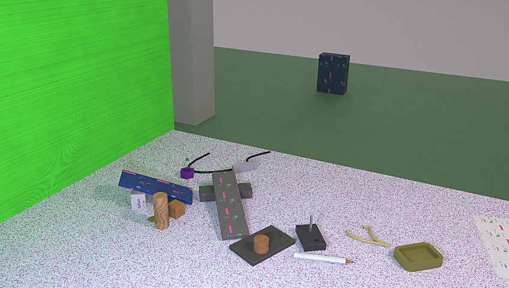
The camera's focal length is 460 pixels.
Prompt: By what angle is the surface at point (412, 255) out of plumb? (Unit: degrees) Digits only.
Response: 90

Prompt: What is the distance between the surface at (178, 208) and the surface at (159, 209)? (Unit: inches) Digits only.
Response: 2.4

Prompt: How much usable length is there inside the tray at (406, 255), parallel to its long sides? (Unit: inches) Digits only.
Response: 2.4

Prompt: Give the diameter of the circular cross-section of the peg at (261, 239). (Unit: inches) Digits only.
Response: 1.1

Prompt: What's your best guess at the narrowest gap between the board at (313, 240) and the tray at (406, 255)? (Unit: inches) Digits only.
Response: 4.9

